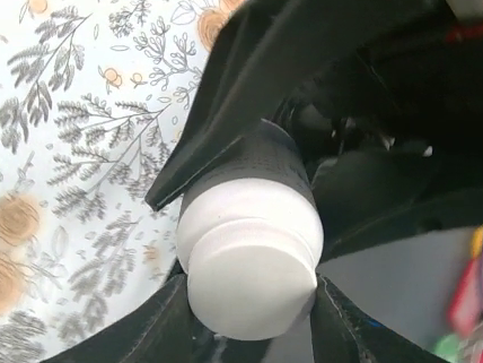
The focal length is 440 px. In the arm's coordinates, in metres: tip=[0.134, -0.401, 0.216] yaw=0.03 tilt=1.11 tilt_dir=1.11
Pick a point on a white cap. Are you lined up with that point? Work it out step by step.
White cap: at (251, 275)
Going straight down, the gripper lands at: (252, 284)
Error right in the image ≈ -0.016 m
Error up in the image ≈ 0.004 m
Image right, in the arm's axes = (cos(yaw), sin(yaw)) = (cos(0.03), sin(0.03)) = (1.000, 0.030)
Image up, in the arm's axes = (-sin(yaw), cos(yaw)) = (-0.030, 1.000)
Move = error right × image right + error up × image up = -0.016 × (1.000, 0.030) + 0.004 × (-0.030, 1.000) = (-0.016, 0.004) m
Goal = tip + move = (0.134, -0.401) + (-0.016, 0.004) = (0.118, -0.397) m
Distance to move = √((-0.016)² + 0.004²) = 0.016 m
Lined up (within 0.02 m)? 0.016 < 0.02, so yes
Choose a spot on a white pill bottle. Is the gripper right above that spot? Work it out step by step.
White pill bottle: at (248, 227)
Going straight down, the gripper lands at: (252, 284)
Error right in the image ≈ -0.016 m
Error up in the image ≈ 0.018 m
Image right, in the arm's axes = (cos(yaw), sin(yaw)) = (cos(0.03), sin(0.03)) = (1.000, 0.030)
Image up, in the arm's axes = (-sin(yaw), cos(yaw)) = (-0.030, 1.000)
Move = error right × image right + error up × image up = -0.016 × (1.000, 0.030) + 0.018 × (-0.030, 1.000) = (-0.017, 0.018) m
Goal = tip + move = (0.134, -0.401) + (-0.017, 0.018) = (0.117, -0.383) m
Distance to move = √((-0.017)² + 0.018²) = 0.025 m
Lined up (within 0.02 m)? 0.025 ≥ 0.02, so no
